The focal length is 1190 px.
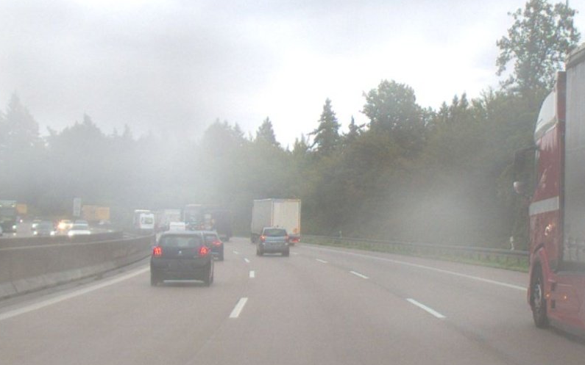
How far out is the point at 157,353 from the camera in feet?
48.7

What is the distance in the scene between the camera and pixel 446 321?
19.9m

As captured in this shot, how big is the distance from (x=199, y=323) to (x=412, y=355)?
5.71 m

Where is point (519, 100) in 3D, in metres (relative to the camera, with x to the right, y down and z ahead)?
(13.75, -4.70, 71.28)

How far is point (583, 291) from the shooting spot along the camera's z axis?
1403 cm

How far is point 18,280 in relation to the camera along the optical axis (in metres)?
27.0

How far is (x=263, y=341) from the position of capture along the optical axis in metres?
16.6

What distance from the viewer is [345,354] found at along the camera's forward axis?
1468 cm

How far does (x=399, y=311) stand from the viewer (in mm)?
22374

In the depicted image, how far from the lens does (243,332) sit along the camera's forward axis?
58.8 ft

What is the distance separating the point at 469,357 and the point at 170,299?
1244 cm

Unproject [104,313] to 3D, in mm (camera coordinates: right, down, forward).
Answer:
(-3509, 2340, 22401)

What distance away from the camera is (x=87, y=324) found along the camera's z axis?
19.0 m

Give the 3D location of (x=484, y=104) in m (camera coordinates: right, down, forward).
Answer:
(12.05, -4.65, 74.12)
